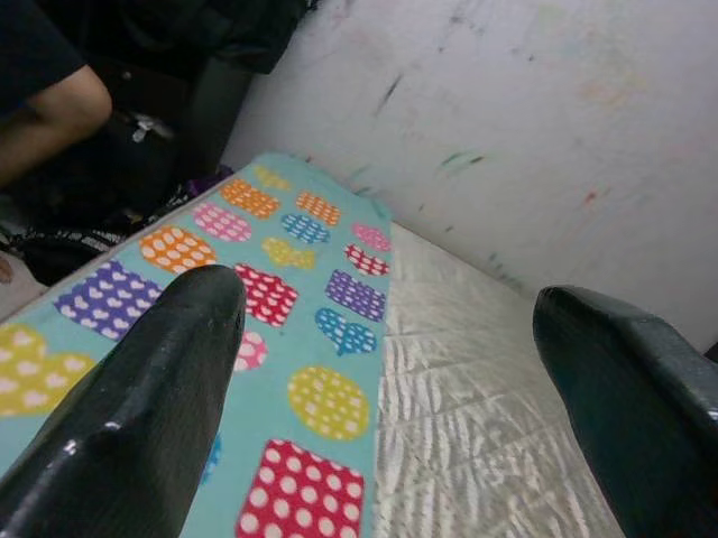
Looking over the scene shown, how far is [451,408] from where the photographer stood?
30.10 inches

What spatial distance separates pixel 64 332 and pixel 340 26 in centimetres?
109.2

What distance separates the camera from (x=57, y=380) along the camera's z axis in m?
0.452

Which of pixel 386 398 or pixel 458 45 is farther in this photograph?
pixel 458 45

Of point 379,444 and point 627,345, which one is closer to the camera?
point 627,345

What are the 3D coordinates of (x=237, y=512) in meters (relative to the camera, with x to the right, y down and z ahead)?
(-0.123, 0.234, 0.436)

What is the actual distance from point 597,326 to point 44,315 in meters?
0.583

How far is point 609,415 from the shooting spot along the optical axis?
7.5 centimetres

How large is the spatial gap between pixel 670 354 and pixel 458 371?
33.17 inches

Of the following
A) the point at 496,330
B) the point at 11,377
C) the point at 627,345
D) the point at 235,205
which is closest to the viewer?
the point at 627,345

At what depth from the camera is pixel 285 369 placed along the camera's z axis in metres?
0.633

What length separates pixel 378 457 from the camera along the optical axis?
0.589 m

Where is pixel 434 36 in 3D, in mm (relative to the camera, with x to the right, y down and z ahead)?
(194, -645, 1250)

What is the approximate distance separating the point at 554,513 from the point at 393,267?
2.035 ft

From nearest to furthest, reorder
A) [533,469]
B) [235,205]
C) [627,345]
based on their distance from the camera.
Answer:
1. [627,345]
2. [533,469]
3. [235,205]

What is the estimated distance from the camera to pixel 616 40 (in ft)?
4.016

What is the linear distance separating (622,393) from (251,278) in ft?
2.423

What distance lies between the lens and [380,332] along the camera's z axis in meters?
0.846

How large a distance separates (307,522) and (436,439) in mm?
271

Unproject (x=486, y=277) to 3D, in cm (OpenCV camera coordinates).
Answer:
(38.6, 2.5, 144.2)

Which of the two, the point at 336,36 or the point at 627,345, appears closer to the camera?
the point at 627,345

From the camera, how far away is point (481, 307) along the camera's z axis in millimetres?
1215

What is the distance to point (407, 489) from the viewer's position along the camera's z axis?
1.870 ft
